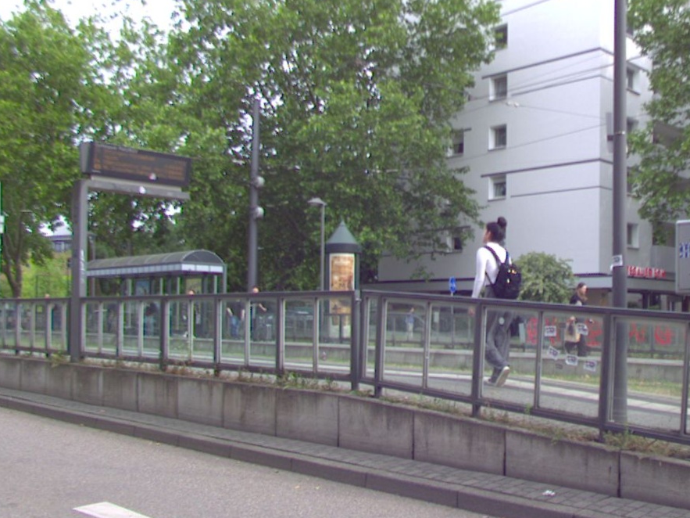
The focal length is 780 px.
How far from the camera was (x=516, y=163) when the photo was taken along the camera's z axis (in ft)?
138

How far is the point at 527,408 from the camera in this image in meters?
5.74

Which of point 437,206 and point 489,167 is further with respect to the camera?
point 437,206

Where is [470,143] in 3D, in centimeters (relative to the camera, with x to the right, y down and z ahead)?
(728, -651, 4489)

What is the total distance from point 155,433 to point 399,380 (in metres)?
2.84

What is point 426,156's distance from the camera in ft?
134

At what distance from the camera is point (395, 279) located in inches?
1932

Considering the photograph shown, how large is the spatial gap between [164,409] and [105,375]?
160cm

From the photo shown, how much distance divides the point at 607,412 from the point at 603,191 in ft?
113

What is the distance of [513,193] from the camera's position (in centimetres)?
4224

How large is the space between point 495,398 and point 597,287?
103 ft

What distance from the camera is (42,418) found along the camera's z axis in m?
11.1

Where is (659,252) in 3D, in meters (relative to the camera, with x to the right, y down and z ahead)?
(17.45, -0.40, 41.21)

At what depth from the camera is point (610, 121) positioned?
18.4 ft

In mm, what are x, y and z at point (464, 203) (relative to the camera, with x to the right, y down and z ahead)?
(6303, -2853, 40538)

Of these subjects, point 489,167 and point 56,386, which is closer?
point 56,386

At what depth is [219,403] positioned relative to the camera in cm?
881

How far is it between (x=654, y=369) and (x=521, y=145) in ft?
96.7

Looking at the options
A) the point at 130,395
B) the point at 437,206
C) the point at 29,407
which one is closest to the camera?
the point at 130,395

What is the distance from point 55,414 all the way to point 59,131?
36.0 meters

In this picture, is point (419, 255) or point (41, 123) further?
point (419, 255)

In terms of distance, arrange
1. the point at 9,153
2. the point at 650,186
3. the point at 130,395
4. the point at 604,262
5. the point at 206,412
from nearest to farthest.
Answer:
1. the point at 206,412
2. the point at 130,395
3. the point at 650,186
4. the point at 604,262
5. the point at 9,153

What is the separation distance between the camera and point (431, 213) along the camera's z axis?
42.5 metres
